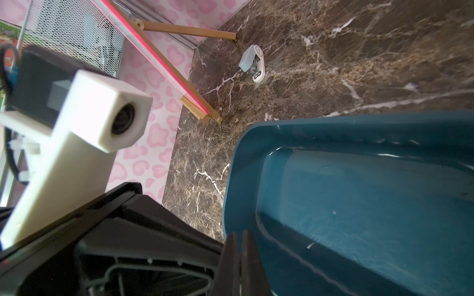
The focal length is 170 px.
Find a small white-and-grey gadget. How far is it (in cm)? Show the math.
Position in the image: (252, 62)
Opposite edges: (244, 52), (265, 73)
Apparent size = √((265 − 244)² + (73 − 52)²) = 30 px
Real size ≈ 5.3 cm
Depth = focal length × real size ÷ apparent size = 170 × 5.3 ÷ 30 = 30.0 cm
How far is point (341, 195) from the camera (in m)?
0.186
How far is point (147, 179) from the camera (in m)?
0.657
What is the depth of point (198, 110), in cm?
40.5
